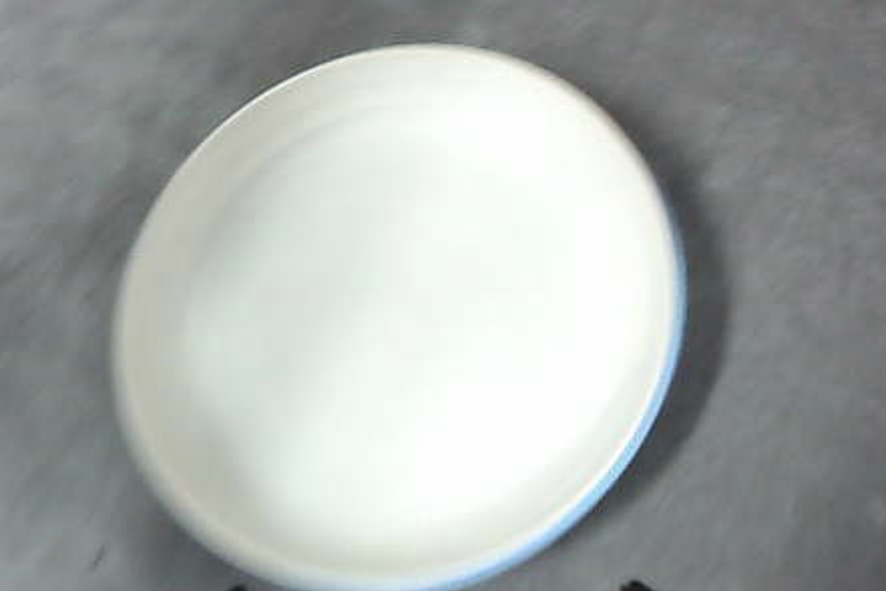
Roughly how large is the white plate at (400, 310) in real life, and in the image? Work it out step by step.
True span: about 20.1 cm
Opposite edges: (192, 529), (606, 116)
Span in pixels = sqrt((606 - 192)^2 + (529 - 116)^2) = 585 px
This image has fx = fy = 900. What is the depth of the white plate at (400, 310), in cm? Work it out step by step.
Depth = focal length * true span / span in pixels = 900 * 20.1 / 585 = 30.9 cm
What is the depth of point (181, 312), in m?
0.362
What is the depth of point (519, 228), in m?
0.335
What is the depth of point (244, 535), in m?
0.316
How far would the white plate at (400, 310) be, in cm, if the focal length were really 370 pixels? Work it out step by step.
Depth = focal length * true span / span in pixels = 370 * 20.1 / 585 = 12.7 cm
